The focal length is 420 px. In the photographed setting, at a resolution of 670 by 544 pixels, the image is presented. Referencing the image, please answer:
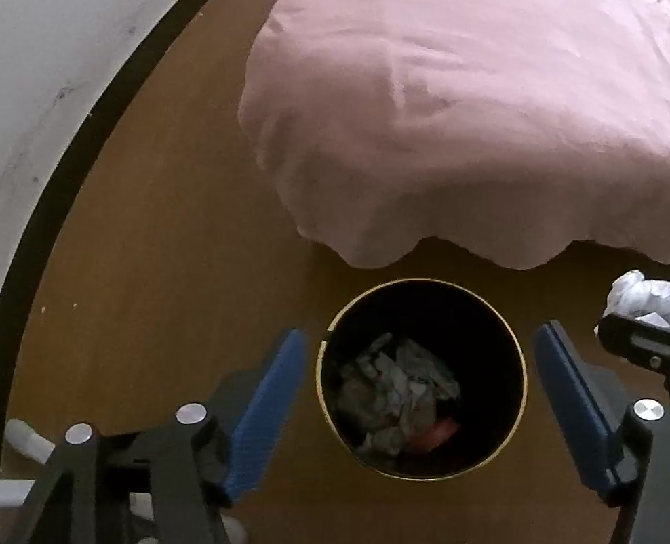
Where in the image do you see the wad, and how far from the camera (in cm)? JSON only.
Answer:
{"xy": [645, 297], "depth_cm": 16.1}

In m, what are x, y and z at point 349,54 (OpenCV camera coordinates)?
(0.008, -0.228, 0.398)

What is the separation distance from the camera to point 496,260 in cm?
50.9

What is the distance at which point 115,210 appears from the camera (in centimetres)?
80.3

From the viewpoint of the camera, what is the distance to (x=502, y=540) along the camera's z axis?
1.854 ft

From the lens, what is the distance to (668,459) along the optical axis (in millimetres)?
57

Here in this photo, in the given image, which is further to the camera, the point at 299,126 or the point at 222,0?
the point at 222,0

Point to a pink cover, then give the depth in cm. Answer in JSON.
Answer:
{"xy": [536, 70], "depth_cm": 41.2}

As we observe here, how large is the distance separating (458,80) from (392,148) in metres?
0.105

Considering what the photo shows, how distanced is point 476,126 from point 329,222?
0.756 feet

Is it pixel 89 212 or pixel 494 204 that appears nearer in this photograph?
pixel 494 204

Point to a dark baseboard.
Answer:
(41, 205)

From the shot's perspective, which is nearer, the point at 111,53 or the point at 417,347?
the point at 417,347

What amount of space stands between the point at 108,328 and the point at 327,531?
0.521m

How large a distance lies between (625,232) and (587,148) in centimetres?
19.5

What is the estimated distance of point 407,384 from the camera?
60.2 cm

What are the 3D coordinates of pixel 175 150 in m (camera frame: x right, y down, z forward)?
(-0.368, -0.257, 0.862)

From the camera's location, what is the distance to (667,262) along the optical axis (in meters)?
0.504

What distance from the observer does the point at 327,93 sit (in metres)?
0.401

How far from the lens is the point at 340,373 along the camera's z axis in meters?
0.611
